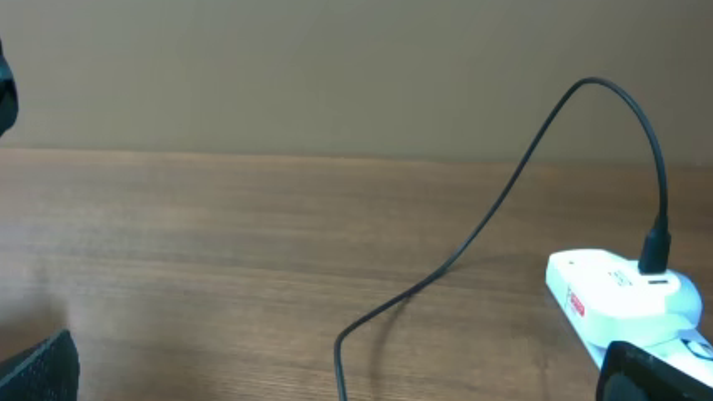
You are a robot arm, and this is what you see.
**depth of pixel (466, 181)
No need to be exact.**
57 centimetres

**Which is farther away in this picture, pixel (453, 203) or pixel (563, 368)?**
pixel (453, 203)

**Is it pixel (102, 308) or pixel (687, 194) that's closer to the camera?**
pixel (102, 308)

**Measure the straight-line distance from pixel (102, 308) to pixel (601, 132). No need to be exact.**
51 centimetres

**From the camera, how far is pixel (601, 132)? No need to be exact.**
59 centimetres

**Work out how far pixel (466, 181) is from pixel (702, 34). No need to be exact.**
27 centimetres

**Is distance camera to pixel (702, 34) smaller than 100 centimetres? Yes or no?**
yes

